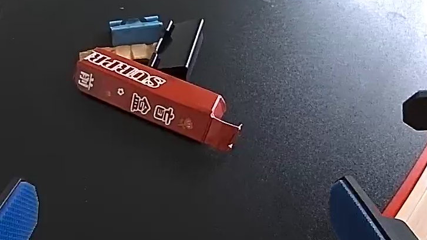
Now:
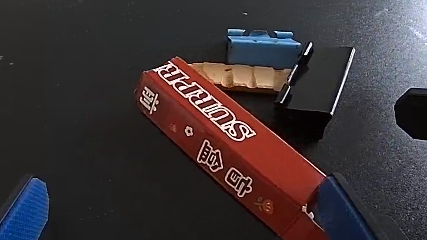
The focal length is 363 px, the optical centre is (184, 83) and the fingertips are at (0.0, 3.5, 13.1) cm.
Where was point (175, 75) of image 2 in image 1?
[100, 58]
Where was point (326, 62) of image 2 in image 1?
[182, 32]
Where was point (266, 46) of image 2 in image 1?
[138, 29]
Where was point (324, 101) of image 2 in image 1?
[182, 59]
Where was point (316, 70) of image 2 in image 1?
[176, 39]
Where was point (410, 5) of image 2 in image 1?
out of view
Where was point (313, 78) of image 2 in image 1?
[174, 45]
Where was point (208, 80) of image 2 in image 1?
[121, 56]
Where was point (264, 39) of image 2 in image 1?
[136, 24]
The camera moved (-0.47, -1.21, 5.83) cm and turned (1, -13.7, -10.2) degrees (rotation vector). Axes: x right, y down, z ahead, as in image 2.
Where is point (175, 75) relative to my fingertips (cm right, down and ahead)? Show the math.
Same point in image 1: (100, 58)
Lens distortion: too large to triangulate
Depth ≈ 14.4 cm
Right of the camera = (x - centre x) * depth / focal length = (175 - 184) * 14.4 / 363 = -0.4 cm
Down from the camera = (y - centre y) * depth / focal length = (75 - 83) * 14.4 / 363 = -0.3 cm
From the fingertips = (right, down, depth) - fingertips = (-0.4, -0.3, 14.4) - (0.0, 3.5, 13.1) = (-0.4, -3.8, 1.3) cm
Between the fingers? no
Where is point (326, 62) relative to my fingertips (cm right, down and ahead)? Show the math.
Same point in image 1: (182, 32)
Lens distortion: too large to triangulate
Depth ≈ 14.9 cm
Right of the camera ≈ 6.2 cm
Down from the camera ≈ -0.9 cm
From the fingertips = (right, down, depth) - fingertips = (6.2, -0.9, 14.9) - (0.0, 3.5, 13.1) = (6.2, -4.4, 1.8) cm
Between the fingers? no
